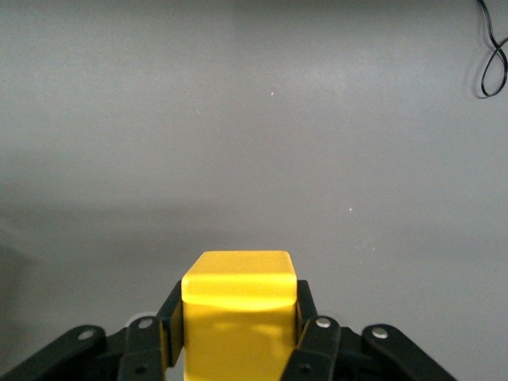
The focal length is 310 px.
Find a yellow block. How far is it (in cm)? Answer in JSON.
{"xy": [239, 294], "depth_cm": 13.1}
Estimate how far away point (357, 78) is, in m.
0.483
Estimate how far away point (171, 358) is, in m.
0.127
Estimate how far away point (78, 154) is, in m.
0.516
